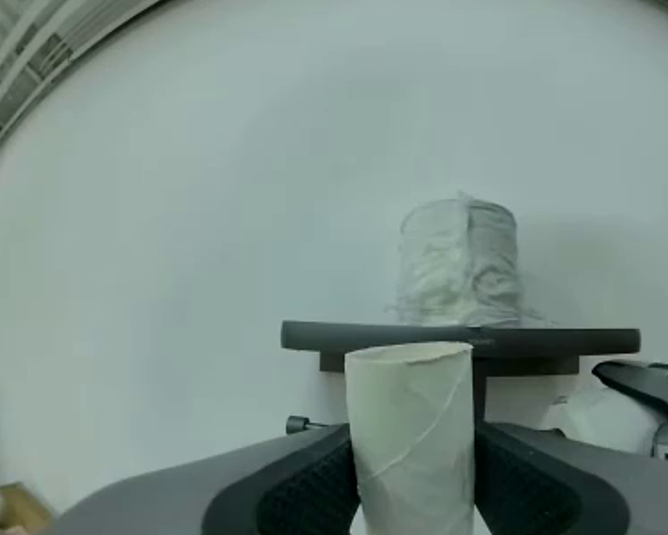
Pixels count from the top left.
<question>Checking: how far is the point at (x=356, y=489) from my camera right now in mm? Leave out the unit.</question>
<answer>78</answer>
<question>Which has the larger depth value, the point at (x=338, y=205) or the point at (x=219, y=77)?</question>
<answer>point at (x=219, y=77)</answer>
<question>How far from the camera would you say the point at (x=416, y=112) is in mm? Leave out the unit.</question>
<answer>377</answer>
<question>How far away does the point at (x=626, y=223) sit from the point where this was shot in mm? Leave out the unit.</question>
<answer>228</answer>
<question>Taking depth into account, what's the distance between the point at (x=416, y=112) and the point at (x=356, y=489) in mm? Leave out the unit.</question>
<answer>453</answer>
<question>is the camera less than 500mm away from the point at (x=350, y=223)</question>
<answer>Yep</answer>
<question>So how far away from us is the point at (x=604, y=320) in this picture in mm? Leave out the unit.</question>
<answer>204</answer>
